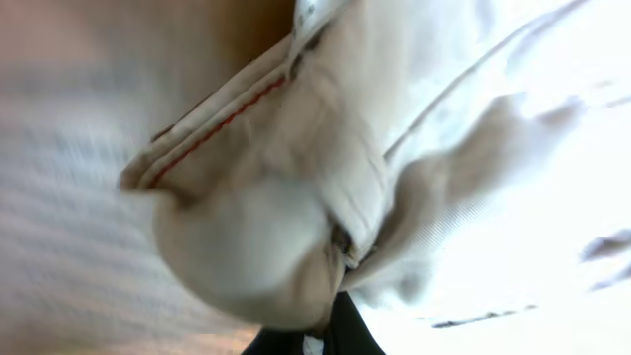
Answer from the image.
distance from camera to pixel (89, 262), in inches? Digits only. -> 3.8
Is the camera closer to pixel (559, 53) than to pixel (496, 260)? -> Yes
Say which is nearer to the lens: pixel (234, 332) or pixel (251, 236). -> pixel (251, 236)
Need depth of pixel (104, 236) from the camera. [inches] Digits only. -> 3.7
Estimate how far from the lens pixel (349, 302) is. [inches] Digits only. -> 3.0
how far pixel (251, 236) from pixel (104, 236)
[inches] Digits only. -> 1.7
